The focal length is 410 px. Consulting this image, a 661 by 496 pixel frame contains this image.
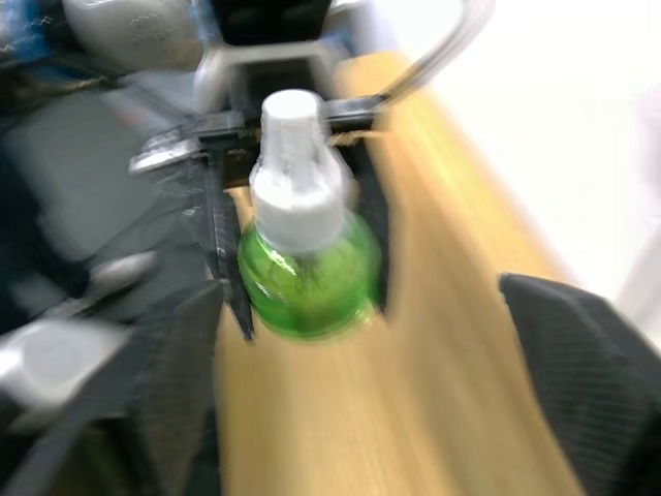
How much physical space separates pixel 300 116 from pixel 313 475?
0.777 ft

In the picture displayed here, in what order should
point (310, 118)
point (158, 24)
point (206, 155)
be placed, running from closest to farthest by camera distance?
point (310, 118)
point (206, 155)
point (158, 24)

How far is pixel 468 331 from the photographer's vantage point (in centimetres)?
31.3

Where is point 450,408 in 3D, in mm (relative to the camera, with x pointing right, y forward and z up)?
(82, 277, -111)

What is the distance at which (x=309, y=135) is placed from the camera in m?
0.103

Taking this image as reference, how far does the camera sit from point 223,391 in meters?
0.295

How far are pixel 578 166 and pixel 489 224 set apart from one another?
3.84 inches

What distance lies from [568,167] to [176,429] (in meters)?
0.334

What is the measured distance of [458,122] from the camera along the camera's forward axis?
19.22 inches

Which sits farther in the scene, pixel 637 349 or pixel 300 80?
pixel 300 80

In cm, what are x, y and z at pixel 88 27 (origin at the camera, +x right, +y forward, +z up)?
(-14.1, 23.2, 12.8)

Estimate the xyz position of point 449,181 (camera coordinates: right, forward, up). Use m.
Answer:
(0.124, 0.422, 0.068)

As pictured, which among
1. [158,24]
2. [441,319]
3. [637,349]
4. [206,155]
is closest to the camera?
[637,349]

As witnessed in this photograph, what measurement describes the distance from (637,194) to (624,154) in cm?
2.7

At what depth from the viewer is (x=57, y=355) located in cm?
34.7

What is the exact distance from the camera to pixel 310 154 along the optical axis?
107mm

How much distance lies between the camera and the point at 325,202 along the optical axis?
114mm

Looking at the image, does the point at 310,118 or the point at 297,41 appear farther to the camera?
the point at 297,41

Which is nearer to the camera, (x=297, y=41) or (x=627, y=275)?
(x=297, y=41)

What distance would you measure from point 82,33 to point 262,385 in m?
0.254

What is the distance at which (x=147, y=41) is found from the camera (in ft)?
0.783

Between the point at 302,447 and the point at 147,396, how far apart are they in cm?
23.2

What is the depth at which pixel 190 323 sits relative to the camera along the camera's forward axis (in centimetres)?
8.1
